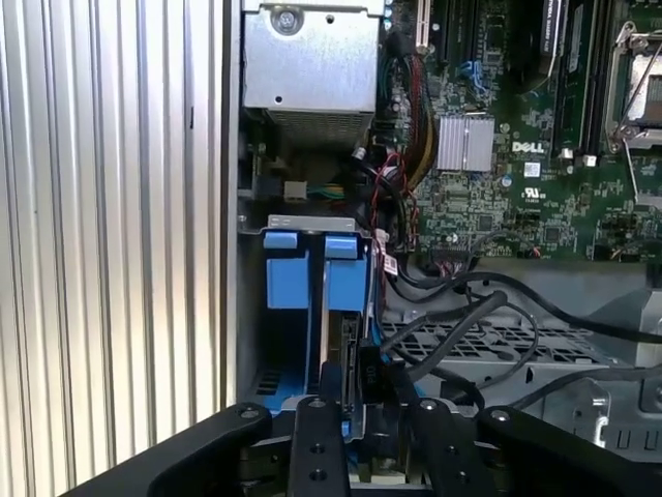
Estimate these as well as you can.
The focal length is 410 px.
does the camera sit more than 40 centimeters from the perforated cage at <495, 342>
No.
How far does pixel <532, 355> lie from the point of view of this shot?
I'd say 28.8 centimeters.
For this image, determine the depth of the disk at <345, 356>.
The camera is 22.1 centimeters from the disk at <345, 356>.
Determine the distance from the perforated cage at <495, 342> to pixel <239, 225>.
Best guess: 22.4 centimeters.
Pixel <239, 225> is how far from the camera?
Depth: 19.8 centimeters.
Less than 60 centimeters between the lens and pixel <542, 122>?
Yes.
